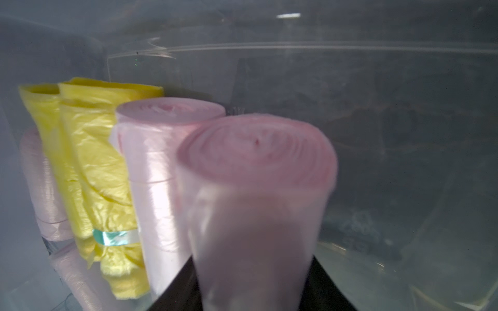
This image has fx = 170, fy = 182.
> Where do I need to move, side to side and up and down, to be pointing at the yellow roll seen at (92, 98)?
left 7.9 cm / up 7.1 cm
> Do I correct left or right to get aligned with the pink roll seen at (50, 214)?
left
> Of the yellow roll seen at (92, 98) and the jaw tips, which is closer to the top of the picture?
the yellow roll seen at (92, 98)
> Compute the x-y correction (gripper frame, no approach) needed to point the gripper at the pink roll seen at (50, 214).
left 21.5 cm / down 5.2 cm
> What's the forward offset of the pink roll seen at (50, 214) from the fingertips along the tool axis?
approx. 7.6 cm
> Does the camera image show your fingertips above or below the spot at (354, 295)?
above
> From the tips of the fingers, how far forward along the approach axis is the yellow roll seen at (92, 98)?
approx. 2.6 cm
